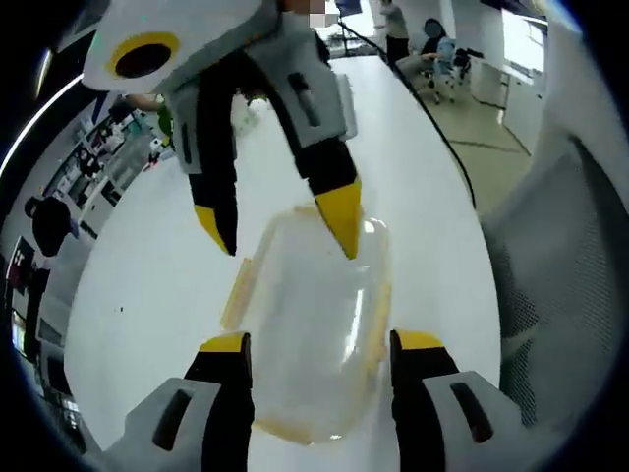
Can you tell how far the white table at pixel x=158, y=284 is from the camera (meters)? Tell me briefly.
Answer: Depth: 0.269 meters.
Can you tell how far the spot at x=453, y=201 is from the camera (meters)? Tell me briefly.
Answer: Depth: 0.243 meters.
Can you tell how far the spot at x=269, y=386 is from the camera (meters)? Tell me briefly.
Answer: Depth: 0.165 meters.
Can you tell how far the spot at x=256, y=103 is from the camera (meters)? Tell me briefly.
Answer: Depth: 0.692 meters.
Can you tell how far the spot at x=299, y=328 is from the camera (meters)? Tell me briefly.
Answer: Depth: 0.197 meters.
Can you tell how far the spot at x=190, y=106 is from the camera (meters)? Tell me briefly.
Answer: Depth: 0.084 meters.
